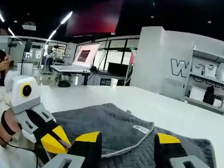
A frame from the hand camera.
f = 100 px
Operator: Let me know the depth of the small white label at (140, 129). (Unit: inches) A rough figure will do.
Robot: 11 in
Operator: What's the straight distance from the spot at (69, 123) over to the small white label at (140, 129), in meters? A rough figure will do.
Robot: 0.21 m
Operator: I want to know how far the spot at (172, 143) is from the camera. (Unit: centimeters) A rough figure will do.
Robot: 7 cm
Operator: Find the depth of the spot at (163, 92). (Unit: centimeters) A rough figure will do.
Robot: 192 cm
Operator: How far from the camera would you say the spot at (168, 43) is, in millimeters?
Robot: 2429 mm
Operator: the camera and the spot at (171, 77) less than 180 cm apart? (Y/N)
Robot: N
